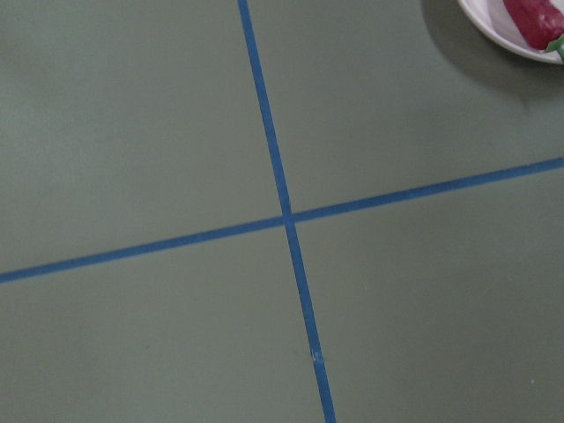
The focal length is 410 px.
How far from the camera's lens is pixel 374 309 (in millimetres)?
383

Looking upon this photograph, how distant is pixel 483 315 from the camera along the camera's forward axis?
0.375 meters

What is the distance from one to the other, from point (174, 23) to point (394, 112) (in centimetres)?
25.0

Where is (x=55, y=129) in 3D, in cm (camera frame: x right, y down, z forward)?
(-24.0, -8.9, 43.1)

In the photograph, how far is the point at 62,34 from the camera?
445 mm

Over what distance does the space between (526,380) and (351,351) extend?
15.7cm

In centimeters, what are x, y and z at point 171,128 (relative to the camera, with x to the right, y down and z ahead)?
(-11.4, -8.8, 42.1)

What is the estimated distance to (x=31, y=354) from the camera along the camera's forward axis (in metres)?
0.403

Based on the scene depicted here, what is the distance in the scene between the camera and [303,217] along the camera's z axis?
39.9 centimetres

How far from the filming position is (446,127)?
399 millimetres

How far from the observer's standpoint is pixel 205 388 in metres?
0.387

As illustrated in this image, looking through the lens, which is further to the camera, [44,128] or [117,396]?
[44,128]

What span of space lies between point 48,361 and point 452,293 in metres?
0.394

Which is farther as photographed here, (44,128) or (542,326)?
(44,128)

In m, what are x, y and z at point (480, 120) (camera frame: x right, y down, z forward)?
(0.192, -0.091, 0.397)

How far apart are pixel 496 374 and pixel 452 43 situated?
0.319 m

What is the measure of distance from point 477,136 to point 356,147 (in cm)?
11.6

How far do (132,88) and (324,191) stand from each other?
0.229 metres

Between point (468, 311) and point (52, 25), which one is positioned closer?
point (468, 311)

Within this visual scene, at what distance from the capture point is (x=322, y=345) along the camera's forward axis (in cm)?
38.3

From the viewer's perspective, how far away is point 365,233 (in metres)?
0.393
